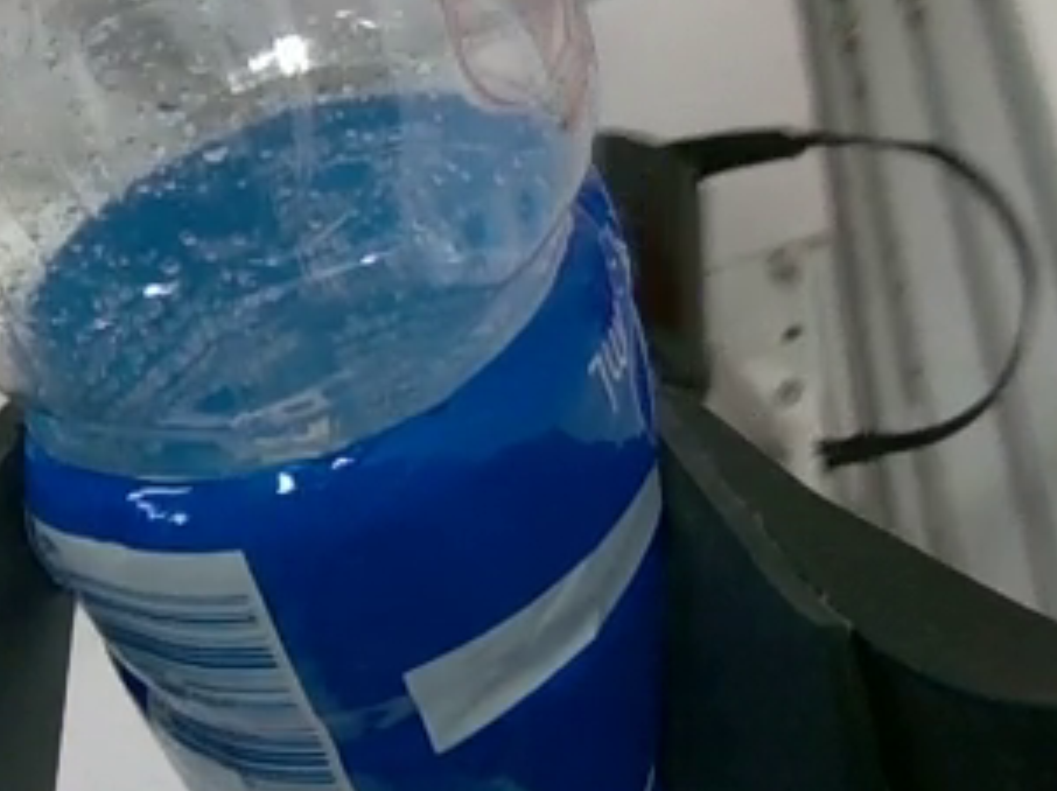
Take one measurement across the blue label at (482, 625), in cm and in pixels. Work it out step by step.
Real size ≈ 4.6 cm
Edges: (179, 767), (658, 544)
Size in the image = sqrt((658 - 179)^2 + (767 - 544)^2) = 528 px
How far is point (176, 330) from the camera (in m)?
0.100
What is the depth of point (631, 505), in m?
0.113
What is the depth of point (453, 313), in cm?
10.2
